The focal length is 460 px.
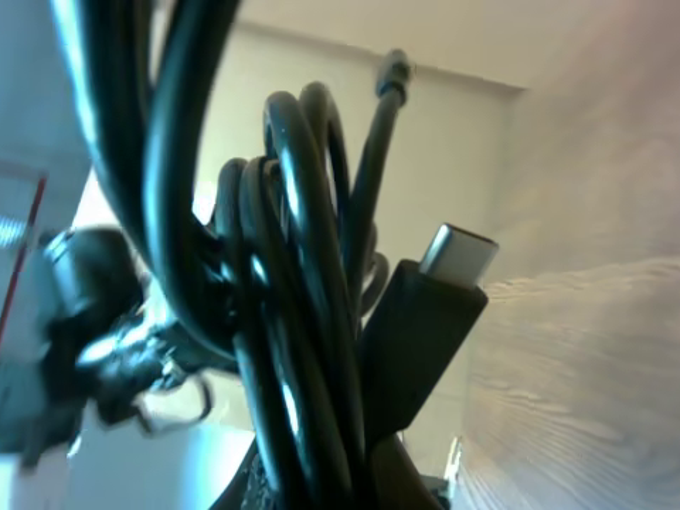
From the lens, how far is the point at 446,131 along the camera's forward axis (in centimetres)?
93.9

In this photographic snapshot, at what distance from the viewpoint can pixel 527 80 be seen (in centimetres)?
82.8

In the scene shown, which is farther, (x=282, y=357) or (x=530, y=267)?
(x=530, y=267)

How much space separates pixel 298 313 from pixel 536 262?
26.99 inches

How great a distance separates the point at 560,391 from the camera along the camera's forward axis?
0.54 metres

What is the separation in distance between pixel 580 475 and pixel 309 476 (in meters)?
0.52

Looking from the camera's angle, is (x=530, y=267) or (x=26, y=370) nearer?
(x=26, y=370)

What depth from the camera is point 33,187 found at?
2.98m

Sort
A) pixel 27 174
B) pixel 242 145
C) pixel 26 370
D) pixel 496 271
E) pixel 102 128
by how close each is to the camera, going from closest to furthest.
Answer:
pixel 102 128, pixel 26 370, pixel 496 271, pixel 242 145, pixel 27 174

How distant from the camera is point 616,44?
1.873 ft

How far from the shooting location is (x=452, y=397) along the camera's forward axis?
87.0 cm

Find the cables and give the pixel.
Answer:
(298, 284)

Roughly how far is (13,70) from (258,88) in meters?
3.09

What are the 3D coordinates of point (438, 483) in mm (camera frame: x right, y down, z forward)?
(185, 430, 861)

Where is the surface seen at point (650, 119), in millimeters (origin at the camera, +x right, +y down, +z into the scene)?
(324, -141, 472)

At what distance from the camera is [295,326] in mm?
69

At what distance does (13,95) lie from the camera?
10.064 feet

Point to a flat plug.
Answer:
(452, 262)
